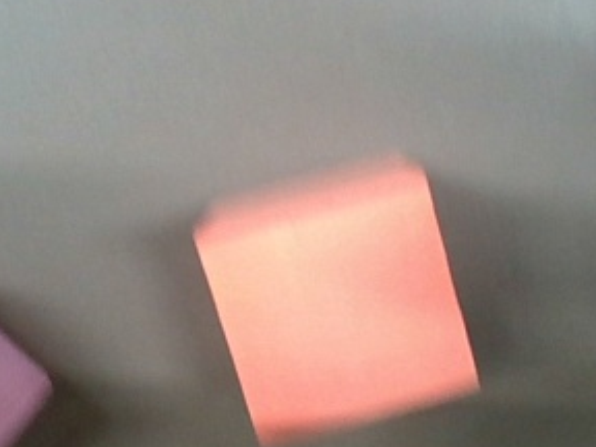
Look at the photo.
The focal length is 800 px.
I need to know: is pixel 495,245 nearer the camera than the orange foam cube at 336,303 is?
No

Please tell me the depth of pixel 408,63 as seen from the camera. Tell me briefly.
Pixel 408,63 has a depth from the camera of 25.5 cm.

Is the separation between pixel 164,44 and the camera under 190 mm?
No

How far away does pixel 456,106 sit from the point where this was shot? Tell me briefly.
In camera coordinates, pixel 456,106 has a depth of 25.7 cm.

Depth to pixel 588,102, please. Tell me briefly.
From the viewpoint of this photo, pixel 588,102 is 25.7 cm away.

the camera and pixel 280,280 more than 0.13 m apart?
Yes

